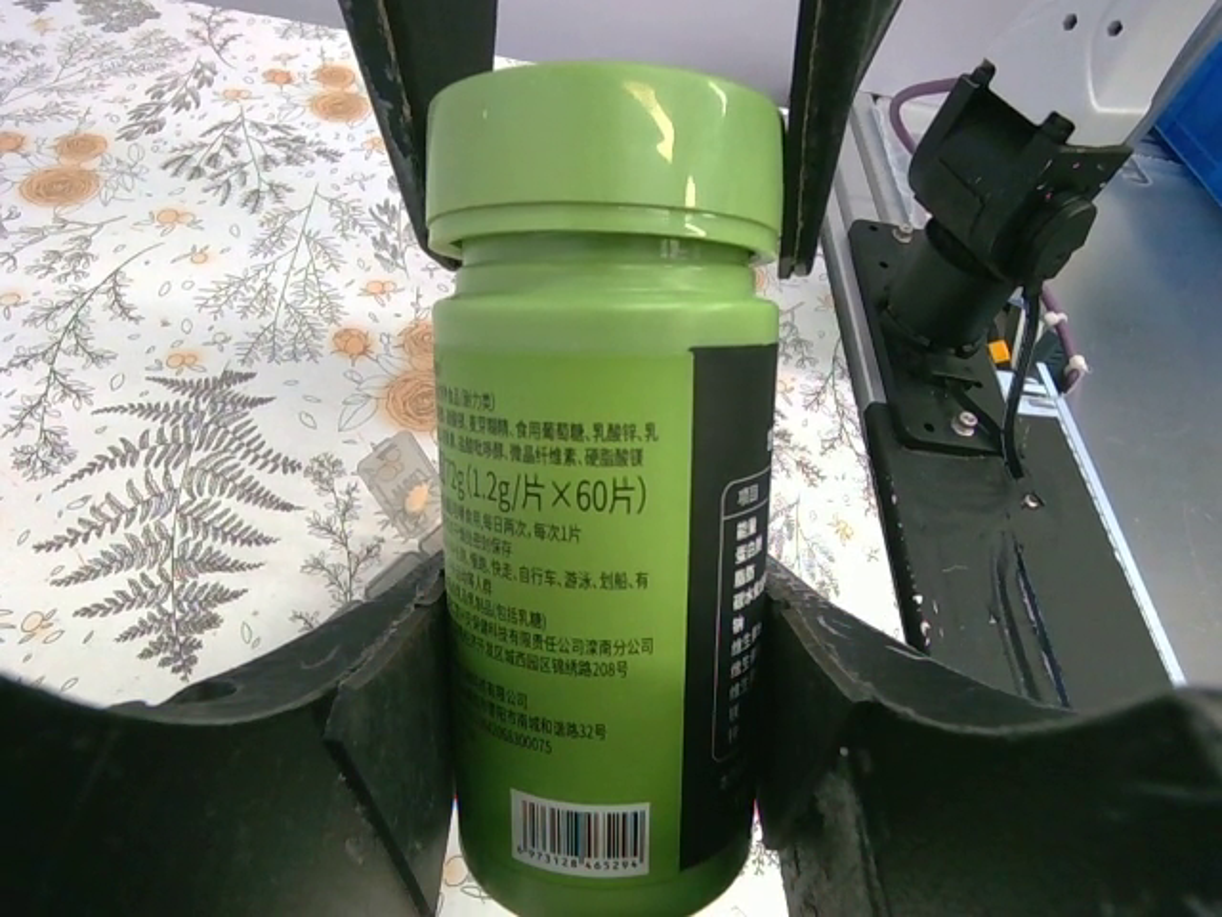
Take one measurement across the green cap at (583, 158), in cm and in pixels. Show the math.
Physical size ≈ 4.4 cm
Edges: (428, 158), (780, 160)
Size in pixels = √((780 − 428)² + (160 − 158)²) = 352 px
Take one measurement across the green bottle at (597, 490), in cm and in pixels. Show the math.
Physical size ≈ 4.4 cm
Edges: (443, 490), (768, 490)
Size in pixels = 768 − 443 = 325 px
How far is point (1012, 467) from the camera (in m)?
0.402
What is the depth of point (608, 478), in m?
0.089
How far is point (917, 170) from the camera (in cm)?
39.2
